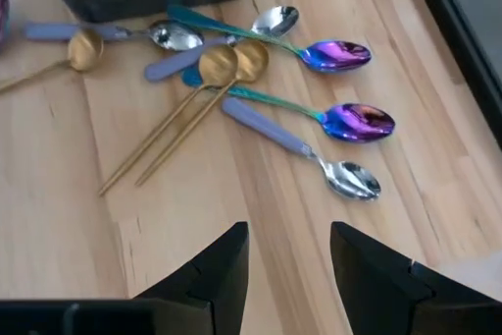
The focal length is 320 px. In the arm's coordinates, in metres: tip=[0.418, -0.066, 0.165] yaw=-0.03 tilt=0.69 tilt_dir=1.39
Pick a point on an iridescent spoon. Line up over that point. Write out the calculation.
Iridescent spoon: pixel (332, 55)
Where the gripper would land: (254, 263)
Offset right in the image ≈ 0.075 m
Offset up in the image ≈ 0.199 m
Image right, in the arm's axes = (cos(yaw), sin(yaw)) = (cos(-0.03), sin(-0.03)) = (1.000, -0.030)
Image up, in the arm's axes = (-sin(yaw), cos(yaw)) = (0.030, 1.000)
Move = offset right × image right + offset up × image up = 0.075 × (1.000, -0.030) + 0.199 × (0.030, 1.000) = (0.081, 0.197) m
New position = tip + move = (0.418, -0.066) + (0.081, 0.197) = (0.499, 0.131) m
Distance to move = √(0.081² + 0.197²) = 0.213 m
Lined up already (within 0.02 m)? 0.213 ≥ 0.02, so no
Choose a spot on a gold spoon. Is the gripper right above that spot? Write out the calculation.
Gold spoon: pixel (86, 40)
Where the gripper would land: (254, 263)
Offset right in the image ≈ -0.158 m
Offset up in the image ≈ 0.193 m
Image right, in the arm's axes = (cos(yaw), sin(yaw)) = (cos(-0.03), sin(-0.03)) = (1.000, -0.030)
Image up, in the arm's axes = (-sin(yaw), cos(yaw)) = (0.030, 1.000)
Move = offset right × image right + offset up × image up = -0.158 × (1.000, -0.030) + 0.193 × (0.030, 1.000) = (-0.152, 0.198) m
New position = tip + move = (0.418, -0.066) + (-0.152, 0.198) = (0.266, 0.132) m
Distance to move = √((-0.152)² + 0.198²) = 0.250 m
Lined up (within 0.02 m)? 0.250 ≥ 0.02, so no
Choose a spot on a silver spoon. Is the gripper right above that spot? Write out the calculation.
Silver spoon: pixel (352, 181)
Where the gripper would land: (254, 263)
Offset right in the image ≈ 0.089 m
Offset up in the image ≈ 0.073 m
Image right, in the arm's axes = (cos(yaw), sin(yaw)) = (cos(-0.03), sin(-0.03)) = (1.000, -0.030)
Image up, in the arm's axes = (-sin(yaw), cos(yaw)) = (0.030, 1.000)
Move = offset right × image right + offset up × image up = 0.089 × (1.000, -0.030) + 0.073 × (0.030, 1.000) = (0.091, 0.070) m
New position = tip + move = (0.418, -0.066) + (0.091, 0.070) = (0.509, 0.004) m
Distance to move = √(0.091² + 0.070²) = 0.115 m
Lined up (within 0.02 m)? 0.115 ≥ 0.02, so no
